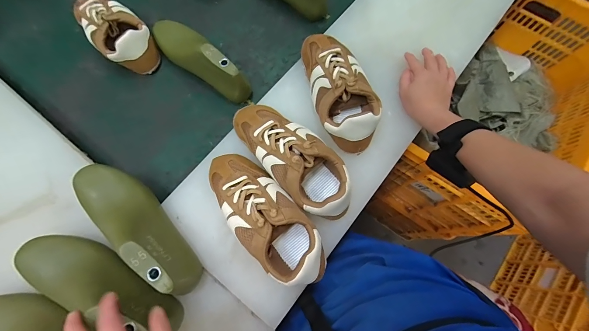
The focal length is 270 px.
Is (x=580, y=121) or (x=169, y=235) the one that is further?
(x=580, y=121)

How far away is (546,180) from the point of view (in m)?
0.259

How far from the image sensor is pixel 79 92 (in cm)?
51.7

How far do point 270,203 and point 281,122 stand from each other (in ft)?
0.432

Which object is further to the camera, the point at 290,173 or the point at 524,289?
the point at 524,289

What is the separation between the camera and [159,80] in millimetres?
531

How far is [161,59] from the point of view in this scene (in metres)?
0.539

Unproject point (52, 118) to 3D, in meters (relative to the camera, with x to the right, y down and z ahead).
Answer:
(-0.443, -0.087, 0.500)

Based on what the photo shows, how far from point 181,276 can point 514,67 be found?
3.329 feet

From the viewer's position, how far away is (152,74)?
534mm

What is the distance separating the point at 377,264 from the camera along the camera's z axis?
1.354 ft

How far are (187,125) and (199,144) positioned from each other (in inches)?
1.77

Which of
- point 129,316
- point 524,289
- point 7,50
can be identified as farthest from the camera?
point 524,289

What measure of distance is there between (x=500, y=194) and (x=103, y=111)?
635 mm

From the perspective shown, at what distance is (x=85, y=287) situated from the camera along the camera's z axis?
0.333 metres

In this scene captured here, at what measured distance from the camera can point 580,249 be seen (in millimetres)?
228

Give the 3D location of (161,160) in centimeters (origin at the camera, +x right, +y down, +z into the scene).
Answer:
(-23.5, -0.9, 48.1)

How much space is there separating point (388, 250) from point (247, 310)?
231 mm

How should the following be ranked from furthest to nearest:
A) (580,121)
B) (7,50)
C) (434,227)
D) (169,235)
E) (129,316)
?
(434,227) > (580,121) > (7,50) > (169,235) > (129,316)

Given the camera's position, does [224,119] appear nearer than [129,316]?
No

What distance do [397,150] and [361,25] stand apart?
0.882ft

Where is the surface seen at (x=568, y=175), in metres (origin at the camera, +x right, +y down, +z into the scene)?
(0.252, 0.009, 0.249)

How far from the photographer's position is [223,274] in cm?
39.0
